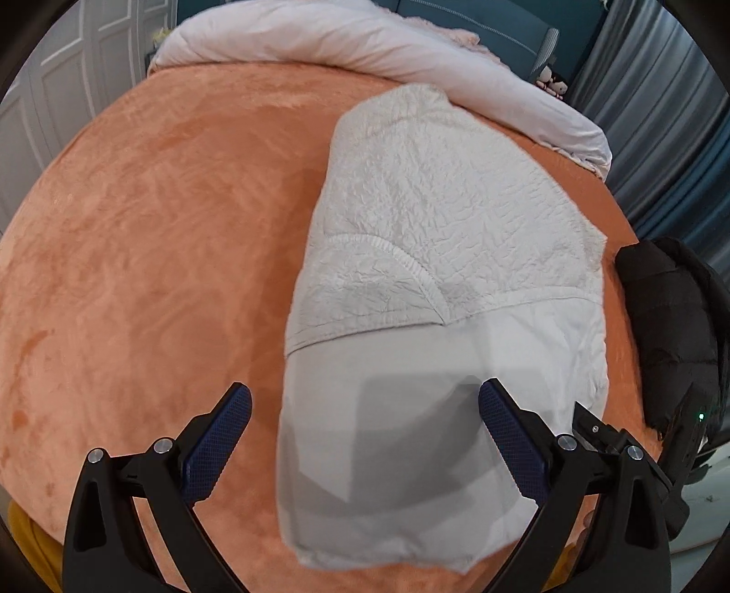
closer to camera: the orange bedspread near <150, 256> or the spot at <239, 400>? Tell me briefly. Looks like the spot at <239, 400>.
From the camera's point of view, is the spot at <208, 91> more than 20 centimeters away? yes
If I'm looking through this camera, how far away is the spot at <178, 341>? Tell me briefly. It's roughly 19.8 centimeters from the lens.
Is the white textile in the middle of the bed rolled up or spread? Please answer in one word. Spread
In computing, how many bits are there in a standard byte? Eight bits
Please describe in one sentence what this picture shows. A wide-angle view past two dark gripper fingers shows a bed with an orange cover, on which a white textile is laid out, with a rolled white duvet towards the headboard and a black padded item at the right.
